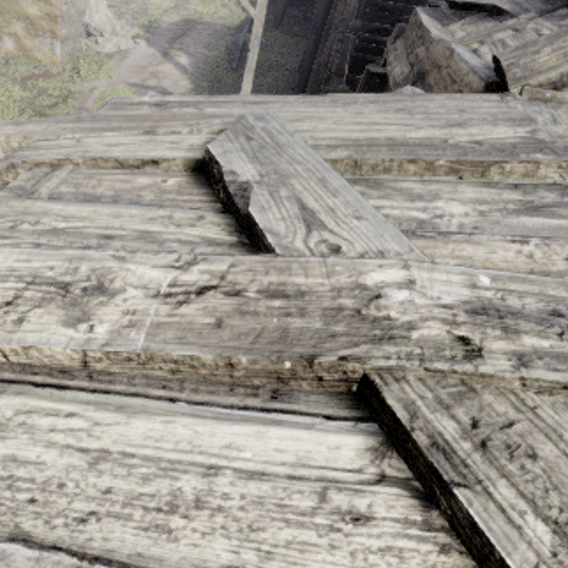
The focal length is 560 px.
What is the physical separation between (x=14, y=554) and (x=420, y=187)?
2138 mm

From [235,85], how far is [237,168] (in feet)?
77.3

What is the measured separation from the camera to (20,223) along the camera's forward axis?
2.04 metres

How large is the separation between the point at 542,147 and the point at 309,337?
1842mm

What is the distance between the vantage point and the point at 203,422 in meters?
1.32

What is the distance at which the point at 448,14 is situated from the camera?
288 inches

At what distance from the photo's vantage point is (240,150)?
103 inches

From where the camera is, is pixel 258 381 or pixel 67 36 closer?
pixel 258 381

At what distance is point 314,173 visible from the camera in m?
2.44

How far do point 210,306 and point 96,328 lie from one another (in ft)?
1.05

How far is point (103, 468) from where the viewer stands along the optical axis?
118 centimetres

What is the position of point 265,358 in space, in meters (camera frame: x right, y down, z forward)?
(-0.05, 0.18, 1.38)

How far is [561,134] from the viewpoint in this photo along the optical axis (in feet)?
9.52

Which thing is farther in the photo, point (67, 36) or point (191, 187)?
point (67, 36)

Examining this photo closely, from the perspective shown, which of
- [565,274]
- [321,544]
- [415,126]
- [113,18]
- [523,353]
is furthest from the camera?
[113,18]

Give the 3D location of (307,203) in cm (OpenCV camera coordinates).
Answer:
(7, -29, 215)

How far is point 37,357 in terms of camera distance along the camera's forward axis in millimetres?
1427

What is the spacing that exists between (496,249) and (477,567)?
4.19 feet

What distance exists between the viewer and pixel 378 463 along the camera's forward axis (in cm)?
126

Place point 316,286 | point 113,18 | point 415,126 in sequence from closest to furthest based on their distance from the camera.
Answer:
point 316,286 → point 415,126 → point 113,18

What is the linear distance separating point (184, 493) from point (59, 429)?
1.17 feet

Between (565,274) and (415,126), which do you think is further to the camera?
(415,126)

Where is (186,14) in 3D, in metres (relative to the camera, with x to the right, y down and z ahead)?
(-5.90, -15.52, 32.80)
